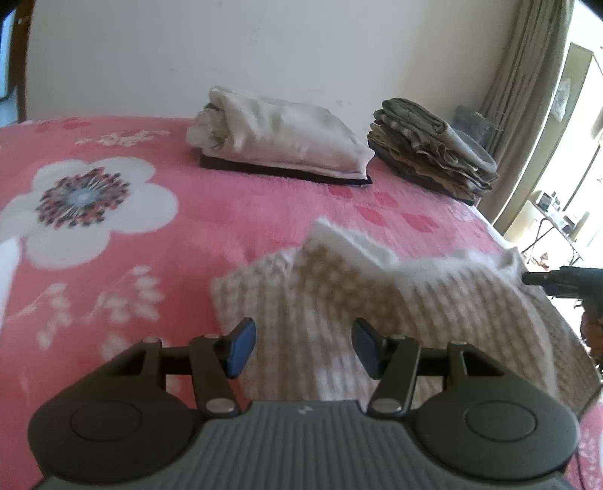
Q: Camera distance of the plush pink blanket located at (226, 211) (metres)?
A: The plush pink blanket located at (226, 211) sits about 0.320 metres away.
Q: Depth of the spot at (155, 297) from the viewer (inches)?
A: It's about 8.1 inches away.
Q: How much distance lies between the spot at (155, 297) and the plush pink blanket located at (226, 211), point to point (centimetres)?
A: 14.5 centimetres or so.
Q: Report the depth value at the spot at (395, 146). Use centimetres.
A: Its depth is about 55.2 centimetres.
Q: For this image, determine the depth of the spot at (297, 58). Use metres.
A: Approximately 1.051 metres.
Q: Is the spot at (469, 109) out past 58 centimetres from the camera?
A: yep
